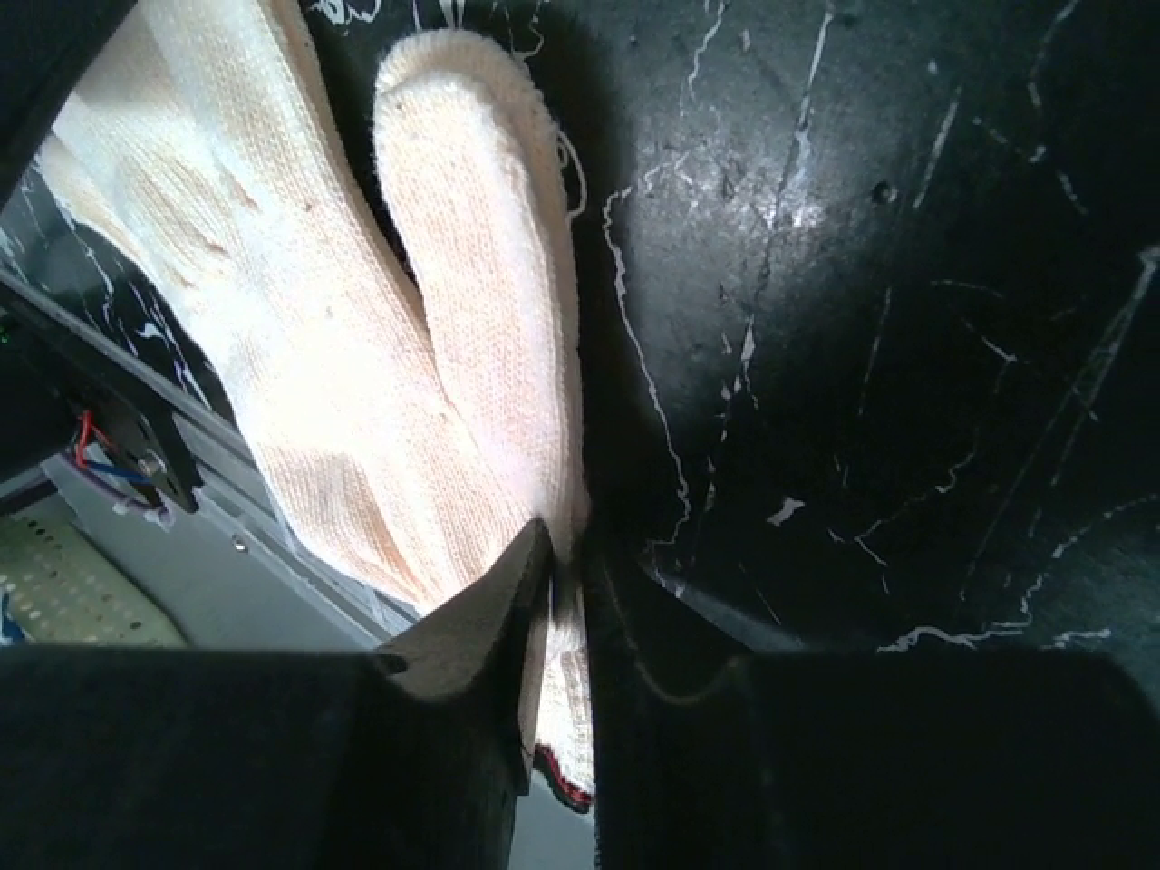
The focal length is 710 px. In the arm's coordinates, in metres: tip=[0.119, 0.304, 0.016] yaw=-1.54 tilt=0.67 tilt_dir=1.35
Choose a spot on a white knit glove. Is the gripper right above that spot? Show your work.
White knit glove: pixel (408, 425)
Spot straight below the gripper: (582, 523)
Offset right in the image ≈ -0.035 m
Offset up in the image ≈ 0.019 m
Image right, in the arm's axes = (cos(yaw), sin(yaw)) = (cos(-1.54), sin(-1.54)) = (0.031, -1.000)
Image up, in the arm's axes = (-sin(yaw), cos(yaw)) = (1.000, 0.031)
Move = offset right × image right + offset up × image up = -0.035 × (0.031, -1.000) + 0.019 × (1.000, 0.031) = (0.018, 0.036) m
Target = tip + move = (0.119, 0.304) + (0.018, 0.036) = (0.137, 0.340) m
Length of the move = √(0.018² + 0.036²) = 0.040 m
Lined up (within 0.02 m)? 0.040 ≥ 0.02, so no
